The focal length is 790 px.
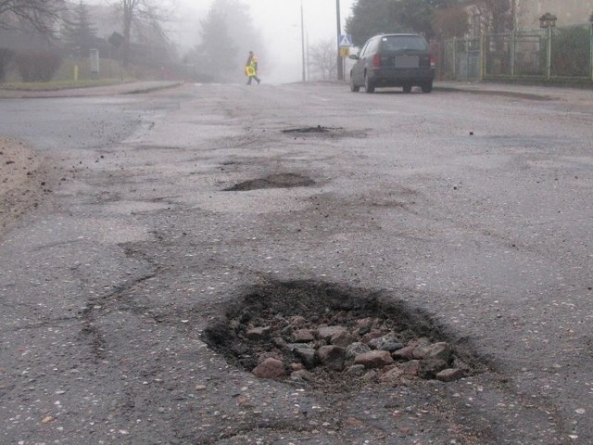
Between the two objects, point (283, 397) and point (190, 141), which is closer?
point (283, 397)

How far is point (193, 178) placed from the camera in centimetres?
700

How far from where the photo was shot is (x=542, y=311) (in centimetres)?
335

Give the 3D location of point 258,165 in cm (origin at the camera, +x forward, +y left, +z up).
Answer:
(762, 37, 55)

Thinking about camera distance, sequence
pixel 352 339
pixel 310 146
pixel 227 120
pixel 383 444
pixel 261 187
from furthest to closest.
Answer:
pixel 227 120, pixel 310 146, pixel 261 187, pixel 352 339, pixel 383 444

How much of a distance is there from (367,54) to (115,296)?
825 inches

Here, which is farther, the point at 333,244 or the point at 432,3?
the point at 432,3

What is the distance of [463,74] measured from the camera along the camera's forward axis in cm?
2978

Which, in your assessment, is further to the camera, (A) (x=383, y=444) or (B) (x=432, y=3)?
(B) (x=432, y=3)

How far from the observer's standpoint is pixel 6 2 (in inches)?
1102

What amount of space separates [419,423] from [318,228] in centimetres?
266

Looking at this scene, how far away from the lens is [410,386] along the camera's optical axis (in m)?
2.64

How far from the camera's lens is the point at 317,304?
3623mm

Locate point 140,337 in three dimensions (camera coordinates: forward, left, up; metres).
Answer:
(3.09, 0.61, -0.45)

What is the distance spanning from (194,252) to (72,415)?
197 centimetres

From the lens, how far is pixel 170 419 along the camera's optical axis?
2.41 meters

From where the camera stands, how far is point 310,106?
670 inches

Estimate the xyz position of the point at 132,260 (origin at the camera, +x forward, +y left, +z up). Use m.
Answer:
(4.25, 0.88, -0.20)

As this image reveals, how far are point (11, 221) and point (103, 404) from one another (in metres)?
3.11

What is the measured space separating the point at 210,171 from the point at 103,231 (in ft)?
8.20

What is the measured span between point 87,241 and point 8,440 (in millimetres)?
2468

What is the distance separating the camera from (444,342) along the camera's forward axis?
301 cm

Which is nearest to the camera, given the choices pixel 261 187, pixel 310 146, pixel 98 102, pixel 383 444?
pixel 383 444
